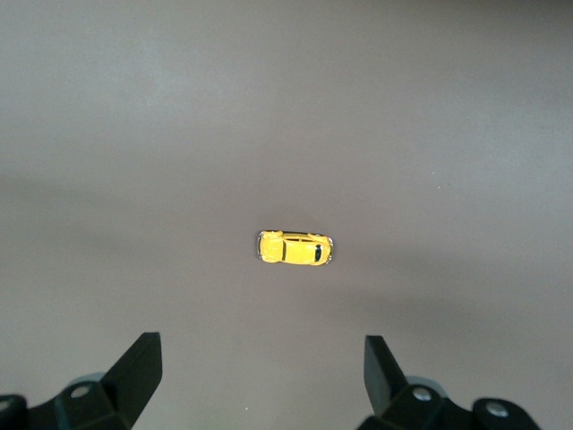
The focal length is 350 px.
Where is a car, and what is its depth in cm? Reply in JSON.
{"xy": [295, 248], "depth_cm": 50.1}
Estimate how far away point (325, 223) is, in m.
0.529
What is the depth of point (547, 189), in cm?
51.1
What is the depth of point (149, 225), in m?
0.536
